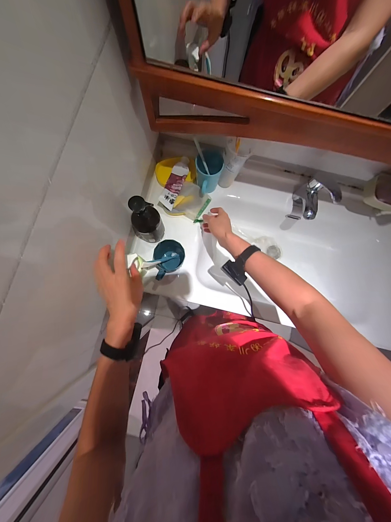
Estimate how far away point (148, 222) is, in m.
0.49
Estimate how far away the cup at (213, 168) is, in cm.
57.4
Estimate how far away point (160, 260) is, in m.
0.51
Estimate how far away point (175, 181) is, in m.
0.58
